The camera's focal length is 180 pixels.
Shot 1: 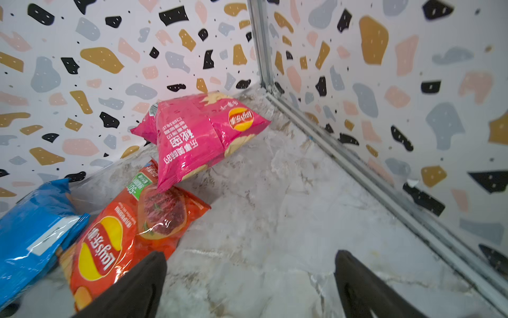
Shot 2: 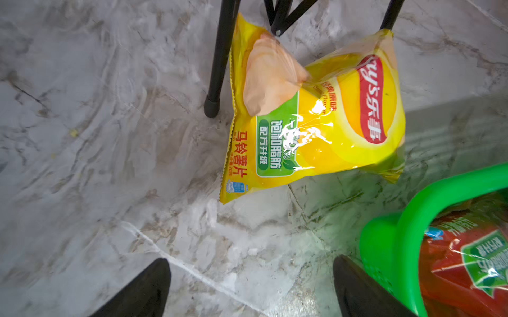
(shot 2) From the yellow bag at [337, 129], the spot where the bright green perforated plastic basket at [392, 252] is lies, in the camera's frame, 0.030 m right, 0.083 m down and 0.016 m back.
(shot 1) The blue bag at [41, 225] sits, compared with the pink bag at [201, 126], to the left in the photo.
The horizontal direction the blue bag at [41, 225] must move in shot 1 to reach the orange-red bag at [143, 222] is right.
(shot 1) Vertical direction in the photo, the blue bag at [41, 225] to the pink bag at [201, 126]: up.
